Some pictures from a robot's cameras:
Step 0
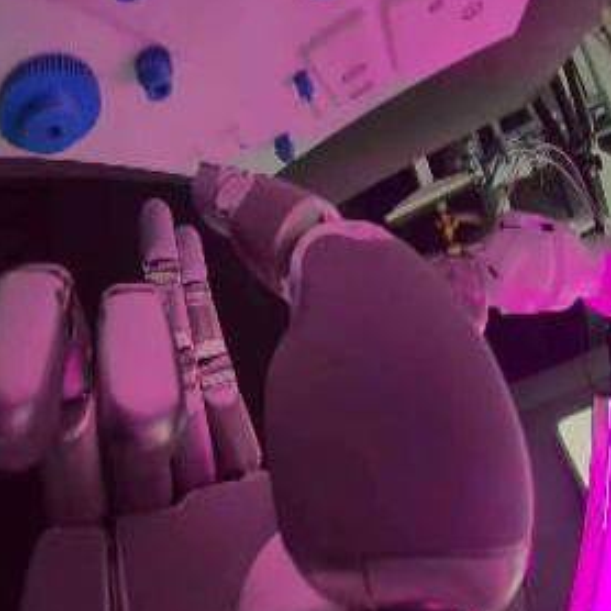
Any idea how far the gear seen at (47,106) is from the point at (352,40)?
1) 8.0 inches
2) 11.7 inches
1
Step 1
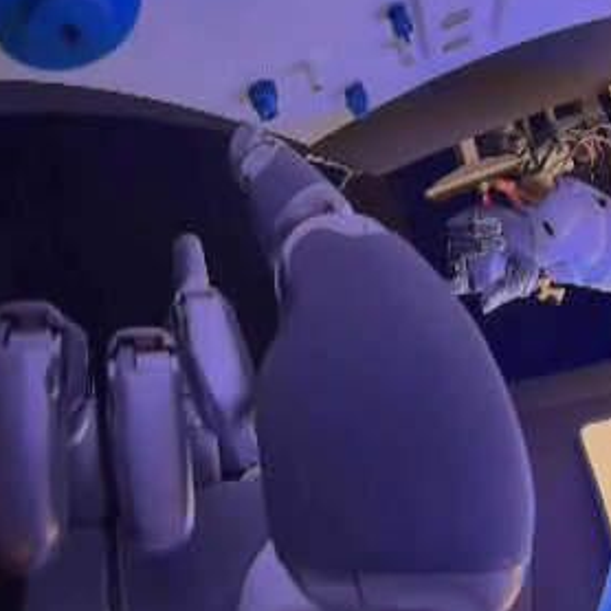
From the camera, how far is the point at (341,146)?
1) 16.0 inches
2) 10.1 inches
1
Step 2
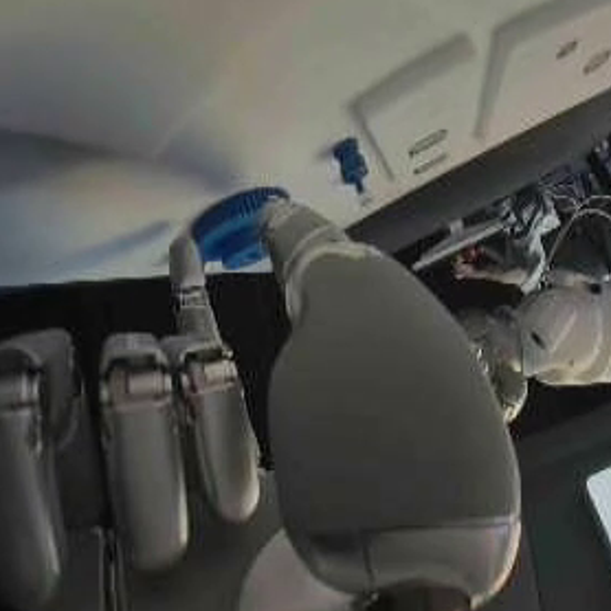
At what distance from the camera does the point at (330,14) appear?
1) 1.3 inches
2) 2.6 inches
2
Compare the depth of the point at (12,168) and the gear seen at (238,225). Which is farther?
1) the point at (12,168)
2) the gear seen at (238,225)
2
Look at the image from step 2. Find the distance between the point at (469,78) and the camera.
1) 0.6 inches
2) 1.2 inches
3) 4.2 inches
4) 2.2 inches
3
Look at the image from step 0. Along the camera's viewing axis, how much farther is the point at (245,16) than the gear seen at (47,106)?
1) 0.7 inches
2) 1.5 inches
2
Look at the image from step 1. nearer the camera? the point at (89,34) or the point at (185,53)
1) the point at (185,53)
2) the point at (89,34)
2
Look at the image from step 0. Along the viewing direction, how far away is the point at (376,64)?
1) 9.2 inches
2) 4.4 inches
1
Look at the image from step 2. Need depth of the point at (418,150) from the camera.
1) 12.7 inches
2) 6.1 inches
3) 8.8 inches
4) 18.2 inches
2
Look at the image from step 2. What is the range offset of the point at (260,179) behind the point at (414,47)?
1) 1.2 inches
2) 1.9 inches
2
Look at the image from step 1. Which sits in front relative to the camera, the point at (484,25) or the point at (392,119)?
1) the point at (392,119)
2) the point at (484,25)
2
